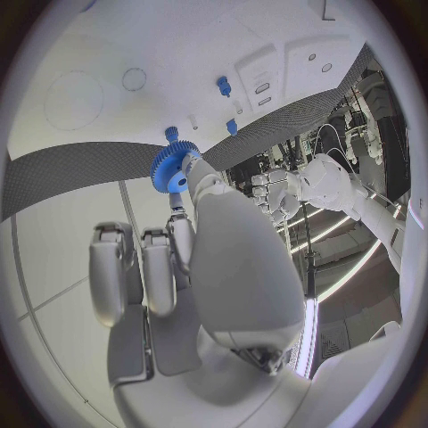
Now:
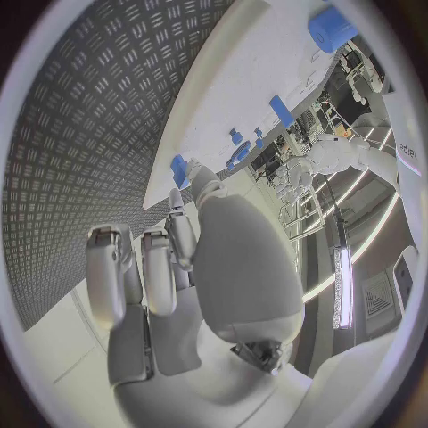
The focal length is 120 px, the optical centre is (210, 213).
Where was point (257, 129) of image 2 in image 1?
[223, 78]
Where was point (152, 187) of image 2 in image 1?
out of view
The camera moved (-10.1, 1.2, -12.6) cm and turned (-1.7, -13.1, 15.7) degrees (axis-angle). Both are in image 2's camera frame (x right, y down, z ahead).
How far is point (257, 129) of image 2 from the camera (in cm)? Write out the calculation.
Same point in image 1: (223, 78)
Lens distortion: too large to triangulate
Estimated depth ≈ 23.0 cm
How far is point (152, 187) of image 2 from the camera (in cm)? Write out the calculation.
Same point in image 1: out of view, so can't triangulate
Estimated depth ≈ 14.1 cm
